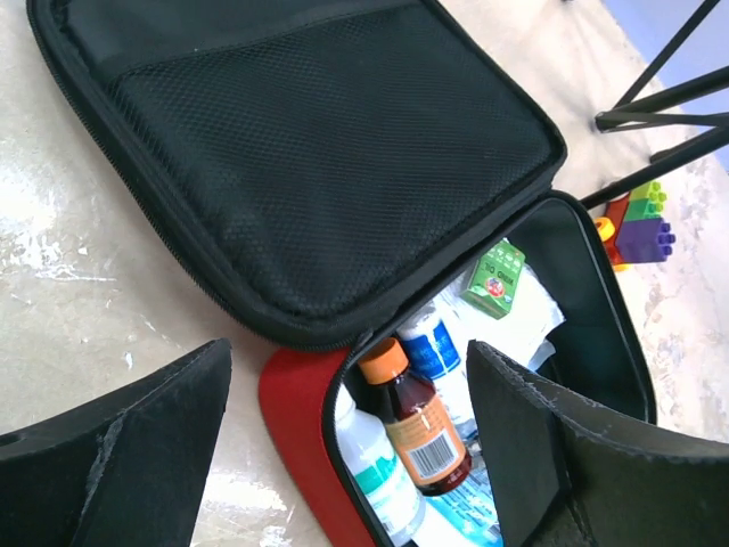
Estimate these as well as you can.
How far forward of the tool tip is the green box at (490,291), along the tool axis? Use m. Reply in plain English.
Measured along the approach axis, the fingertips are short of the green box at (490,291) by 0.12 m.
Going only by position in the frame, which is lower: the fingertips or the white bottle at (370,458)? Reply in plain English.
The white bottle at (370,458) is lower in the frame.
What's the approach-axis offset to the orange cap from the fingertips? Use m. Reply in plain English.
Only counting the approach direction, the orange cap is forward of the fingertip plane by 0.06 m.
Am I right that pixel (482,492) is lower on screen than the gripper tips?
Yes.
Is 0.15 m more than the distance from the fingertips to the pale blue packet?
no
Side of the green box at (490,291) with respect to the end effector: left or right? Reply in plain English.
To grasp the green box at (490,291), the jaws have to slide right.
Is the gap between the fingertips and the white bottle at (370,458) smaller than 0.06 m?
no
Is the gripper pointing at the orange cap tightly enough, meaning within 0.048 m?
no
